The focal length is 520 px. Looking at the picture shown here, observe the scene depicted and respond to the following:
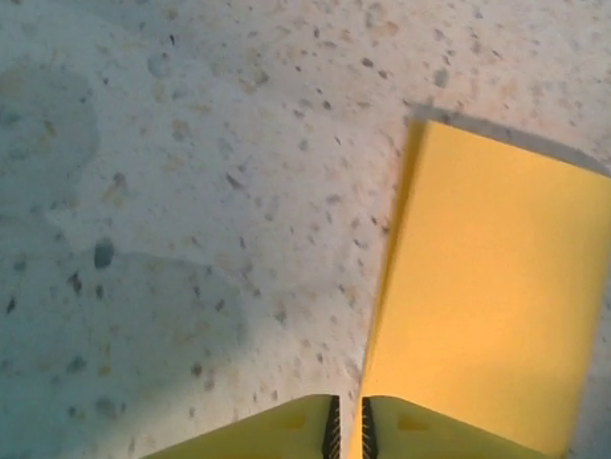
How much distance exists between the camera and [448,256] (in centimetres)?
12.4

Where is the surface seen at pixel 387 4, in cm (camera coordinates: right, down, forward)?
(1.8, -5.0, 11.3)

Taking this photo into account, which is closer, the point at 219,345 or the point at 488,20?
the point at 219,345

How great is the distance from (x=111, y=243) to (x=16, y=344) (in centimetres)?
2.2

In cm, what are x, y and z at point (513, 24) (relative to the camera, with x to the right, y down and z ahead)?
(5.6, -5.5, 13.4)

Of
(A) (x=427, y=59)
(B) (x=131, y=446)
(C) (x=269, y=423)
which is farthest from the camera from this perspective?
(A) (x=427, y=59)

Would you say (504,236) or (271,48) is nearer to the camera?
(271,48)

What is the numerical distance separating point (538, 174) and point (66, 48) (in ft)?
0.383

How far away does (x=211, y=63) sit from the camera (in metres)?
0.096

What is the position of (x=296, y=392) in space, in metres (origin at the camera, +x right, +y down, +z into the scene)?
(-0.002, 0.036, 0.115)

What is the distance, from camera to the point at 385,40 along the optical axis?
0.114 meters

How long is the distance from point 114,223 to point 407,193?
2.60 inches

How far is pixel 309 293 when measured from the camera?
11.4 centimetres

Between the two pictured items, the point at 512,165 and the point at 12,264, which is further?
the point at 512,165

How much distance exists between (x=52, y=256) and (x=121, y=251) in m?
0.011

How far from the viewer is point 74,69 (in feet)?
0.281

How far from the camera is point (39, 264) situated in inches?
3.43

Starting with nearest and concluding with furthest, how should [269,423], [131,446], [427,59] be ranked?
[269,423] → [131,446] → [427,59]

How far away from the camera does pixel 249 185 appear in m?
0.103

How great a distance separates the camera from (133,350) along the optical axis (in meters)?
0.097

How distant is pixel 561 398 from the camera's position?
0.534 ft

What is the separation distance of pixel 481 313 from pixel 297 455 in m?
0.079

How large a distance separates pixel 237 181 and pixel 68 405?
0.163 ft
